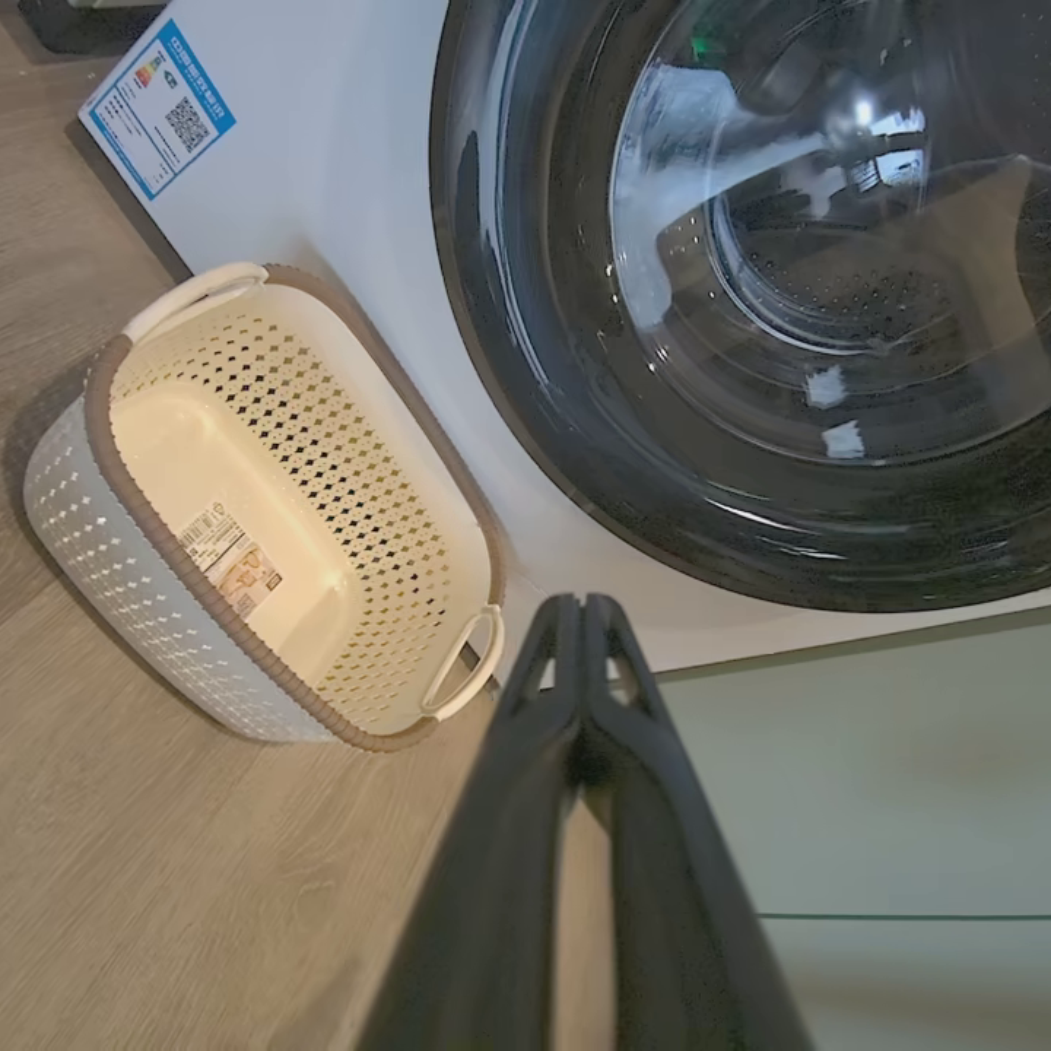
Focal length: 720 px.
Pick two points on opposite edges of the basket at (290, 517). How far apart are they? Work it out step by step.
Real span ≈ 25.0 cm
Endpoints: (130, 643), (428, 411)
Span in pixels = sqrt((428 - 130)^2 + (643 - 411)^2) = 378 px
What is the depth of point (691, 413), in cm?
47.0
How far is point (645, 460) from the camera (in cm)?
47.4
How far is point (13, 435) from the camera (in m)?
0.437
